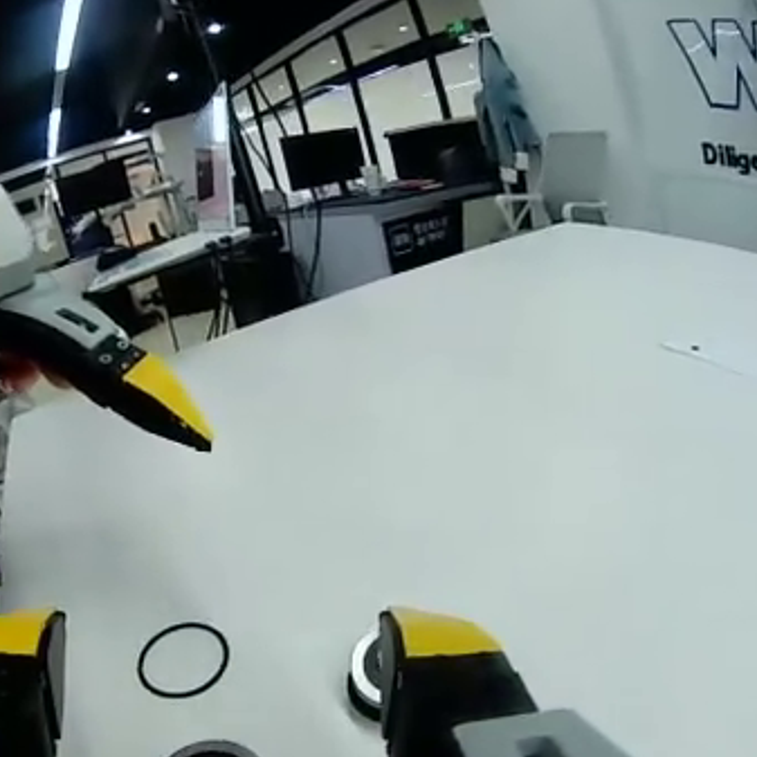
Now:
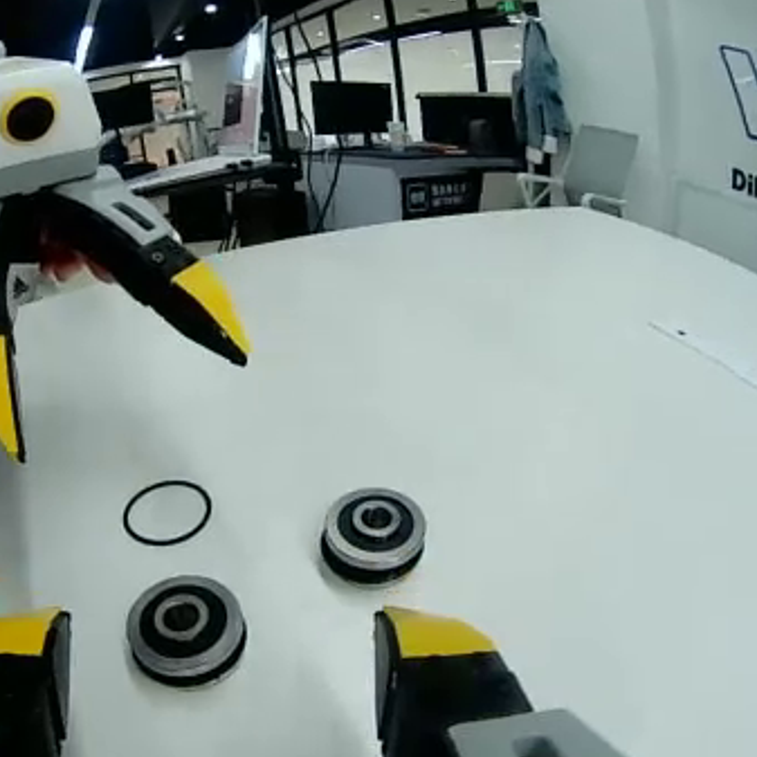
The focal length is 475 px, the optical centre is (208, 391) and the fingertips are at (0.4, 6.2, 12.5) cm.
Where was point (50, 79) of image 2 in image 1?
out of view
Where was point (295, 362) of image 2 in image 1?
[289, 451]
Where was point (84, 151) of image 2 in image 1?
[18, 263]
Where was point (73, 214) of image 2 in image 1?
[18, 327]
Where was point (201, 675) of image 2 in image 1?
out of view
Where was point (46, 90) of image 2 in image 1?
out of view
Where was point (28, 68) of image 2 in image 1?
out of view
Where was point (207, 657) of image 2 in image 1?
out of view
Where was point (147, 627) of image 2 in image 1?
out of view
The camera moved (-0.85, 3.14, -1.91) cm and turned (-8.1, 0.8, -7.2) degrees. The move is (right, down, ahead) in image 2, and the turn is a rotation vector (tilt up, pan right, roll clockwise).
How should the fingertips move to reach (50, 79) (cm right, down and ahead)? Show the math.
Match in image 1: out of view, so can't triangulate
Estimated depth ≈ 16.6 cm
Right of the camera ≈ -6.9 cm
Down from the camera ≈ -13.6 cm
From the fingertips = (right, down, depth) − fingertips = (-6.9, -13.6, 16.6) − (0.4, 6.2, 12.5) = (-7.3, -19.8, 4.1) cm
Between the fingers? no
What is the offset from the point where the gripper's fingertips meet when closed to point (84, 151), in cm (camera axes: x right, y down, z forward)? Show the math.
Match in image 1: (18, 263)
Lens distortion: too large to triangulate
Estimated depth ≈ 20.2 cm
Right of the camera ≈ -5.9 cm
Down from the camera ≈ -11.5 cm
From the fingertips = (right, down, depth) − fingertips = (-5.9, -11.5, 20.2) − (0.4, 6.2, 12.5) = (-6.3, -17.7, 7.7) cm
Between the fingers? no
